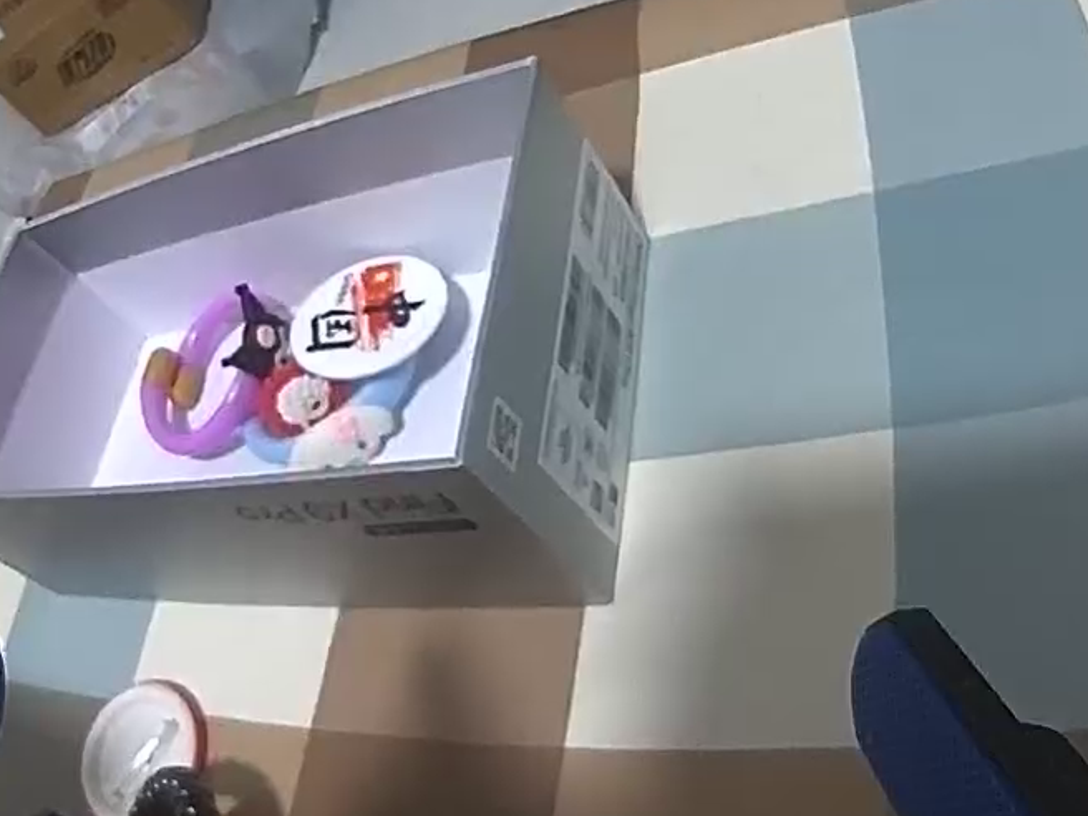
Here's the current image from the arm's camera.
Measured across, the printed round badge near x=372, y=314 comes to 43 millimeters.
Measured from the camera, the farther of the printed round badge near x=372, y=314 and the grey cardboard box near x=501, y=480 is the printed round badge.
